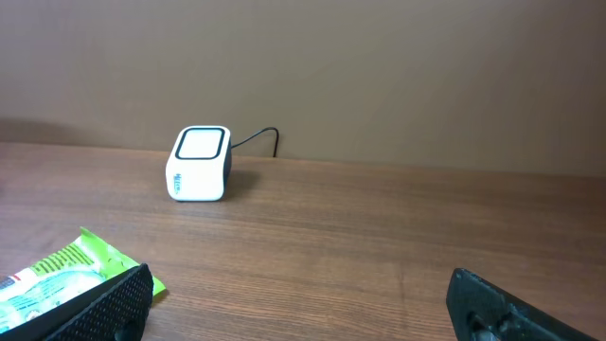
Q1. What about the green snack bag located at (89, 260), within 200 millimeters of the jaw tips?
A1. No

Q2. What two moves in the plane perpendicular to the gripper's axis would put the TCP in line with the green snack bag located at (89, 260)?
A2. Left: 233 millimeters, then down: 159 millimeters

